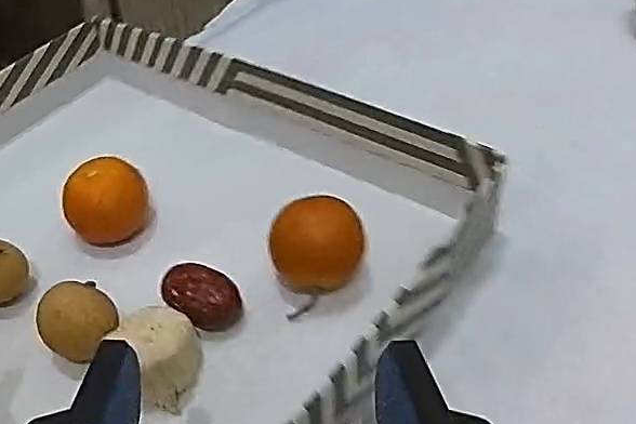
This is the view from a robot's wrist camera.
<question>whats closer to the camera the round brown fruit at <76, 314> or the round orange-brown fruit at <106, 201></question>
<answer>The round brown fruit, by the look of it.</answer>
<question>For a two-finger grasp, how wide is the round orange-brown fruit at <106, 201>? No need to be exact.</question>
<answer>Close to 34 millimetres.</answer>
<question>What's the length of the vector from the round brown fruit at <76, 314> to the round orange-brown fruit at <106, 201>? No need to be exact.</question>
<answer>Looks like 53 millimetres.</answer>
